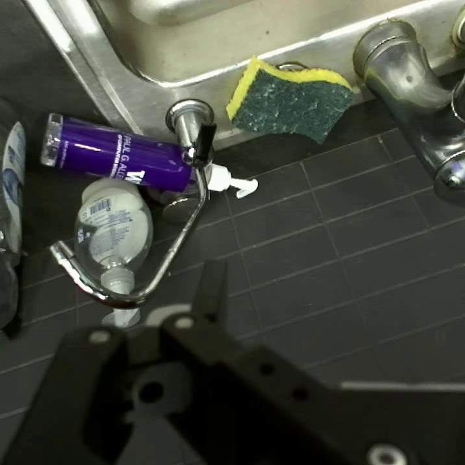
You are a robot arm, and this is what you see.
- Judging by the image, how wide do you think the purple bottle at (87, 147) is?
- 4 centimetres
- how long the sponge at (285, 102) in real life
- 11 centimetres
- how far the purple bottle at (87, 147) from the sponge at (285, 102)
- 18 centimetres
